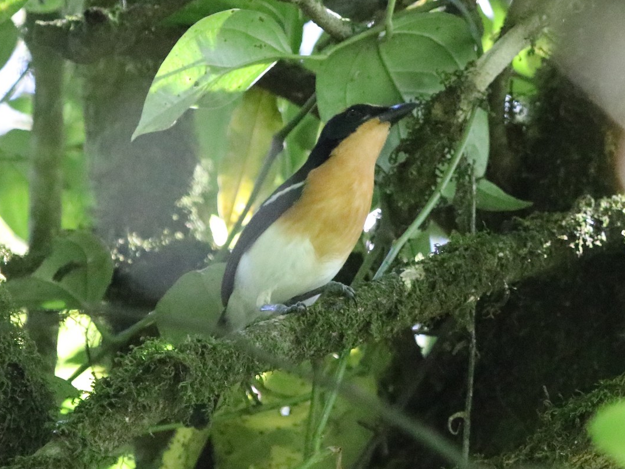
Edge to edge, how wide is the thin green stem @ 427,205 in centimeters? Answer in a sentence. -> The estimated width of the thin green stem @ 427,205 is 0.4 cm.
From where this photo was taken, how far away is the bird @ 308,219 in centimeters? Answer in a sentence. -> Seen from the camera, the bird @ 308,219 lies at a depth of 52.0 cm.
